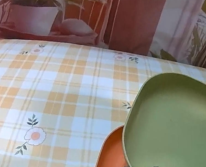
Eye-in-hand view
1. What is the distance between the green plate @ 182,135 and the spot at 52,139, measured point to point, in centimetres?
17.3 cm.
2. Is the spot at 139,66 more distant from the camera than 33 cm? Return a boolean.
True
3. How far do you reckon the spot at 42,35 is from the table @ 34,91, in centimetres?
26.8 cm.
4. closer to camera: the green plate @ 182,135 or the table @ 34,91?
The green plate.
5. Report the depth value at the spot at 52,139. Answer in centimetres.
27.3 cm.
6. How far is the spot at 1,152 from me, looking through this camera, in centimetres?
24.7 cm.
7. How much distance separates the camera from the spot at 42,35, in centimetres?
55.9 cm.
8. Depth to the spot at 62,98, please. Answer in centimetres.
33.9 cm.
